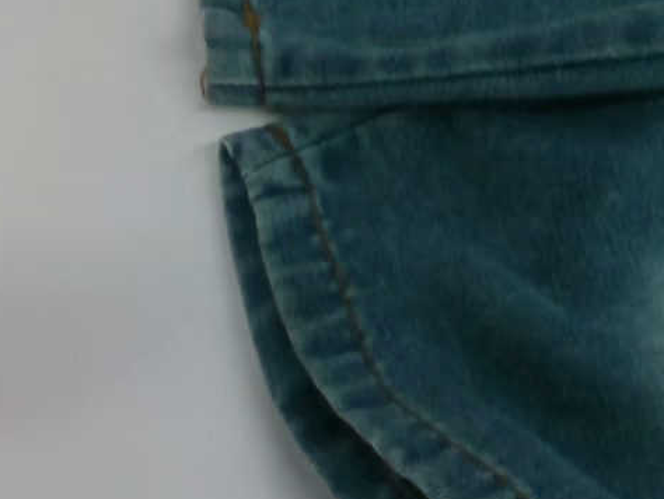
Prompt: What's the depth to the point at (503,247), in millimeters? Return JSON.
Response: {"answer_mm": 229}

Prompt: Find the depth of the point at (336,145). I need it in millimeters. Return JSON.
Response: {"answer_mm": 240}

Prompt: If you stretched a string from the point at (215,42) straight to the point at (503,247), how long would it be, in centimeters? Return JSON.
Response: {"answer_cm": 10.1}

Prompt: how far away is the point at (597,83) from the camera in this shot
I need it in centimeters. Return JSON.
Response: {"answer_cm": 22.9}

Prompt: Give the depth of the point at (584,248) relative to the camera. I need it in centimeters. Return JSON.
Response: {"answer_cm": 22.3}

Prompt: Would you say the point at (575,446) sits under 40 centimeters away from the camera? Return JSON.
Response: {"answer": true}

